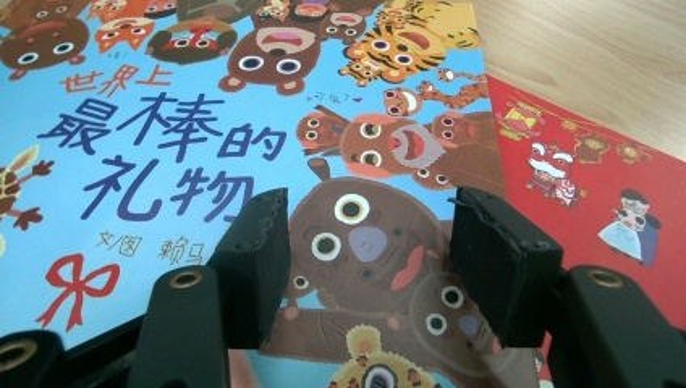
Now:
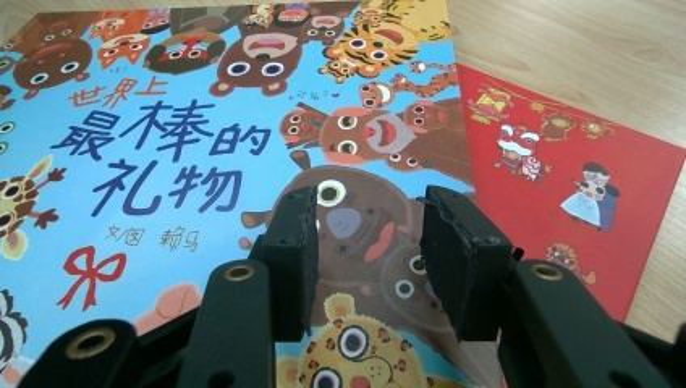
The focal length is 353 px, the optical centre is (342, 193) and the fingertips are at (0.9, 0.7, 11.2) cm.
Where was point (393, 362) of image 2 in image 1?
out of view
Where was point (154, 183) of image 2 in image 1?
[154, 185]
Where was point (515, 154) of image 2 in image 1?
[547, 175]
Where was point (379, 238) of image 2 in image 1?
[407, 263]
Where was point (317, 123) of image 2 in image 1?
[338, 129]
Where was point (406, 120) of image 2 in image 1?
[435, 132]
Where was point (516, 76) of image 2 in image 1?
[545, 91]
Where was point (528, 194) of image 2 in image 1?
[563, 220]
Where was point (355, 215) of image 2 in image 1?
[380, 236]
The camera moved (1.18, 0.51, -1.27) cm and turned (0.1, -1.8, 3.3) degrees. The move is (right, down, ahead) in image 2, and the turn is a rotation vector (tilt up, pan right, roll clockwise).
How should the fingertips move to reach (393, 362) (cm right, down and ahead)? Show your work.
Same point in image 1: out of view, so can't triangulate
Estimated depth: about 9.8 cm
Right of the camera = (x - centre x) * depth / focal length = (393 - 342) * 9.8 / 353 = 1.4 cm
Down from the camera = (y - centre y) * depth / focal length = (362 - 193) * 9.8 / 353 = 4.7 cm
Offset = (right, down, depth) - fingertips = (1.4, 4.7, 9.8) - (0.9, 0.7, 11.2) = (0.5, 4.0, -1.4) cm
Would closing now pinch that exact spot? no
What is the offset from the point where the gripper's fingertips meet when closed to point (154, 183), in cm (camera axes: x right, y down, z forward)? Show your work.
Same point in image 1: (154, 185)
Lens distortion: small
Corrected for the turn = (154, 185) rotated by (-0.1, 1.8, -3.3) degrees = (168, 196)
Shift in x = 168 - 154 = 14 px
Pixels from centre = 168 - 342 = -174 px
Depth = (focal length * move right - pixels from centre * move ahead) / shift = (353 * 1.18 - (-174) * (-1.27)) / 14 = (416.54 - 220.98) / 14 = 195.56 / 14 = 14.0 cm
Right of the camera = (x - centre x) * depth / focal length = (154 - 342) * 14.0 / 353 = -7.5 cm
Down from the camera = (y - centre y) * depth / focal length = (183 - 193) * 14.0 / 353 = -0.4 cm
Offset = (right, down, depth) - fingertips = (-7.5, -0.4, 14.0) - (0.9, 0.7, 11.2) = (-8.4, -1.1, 2.8) cm
Would closing now pinch that exact spot? no
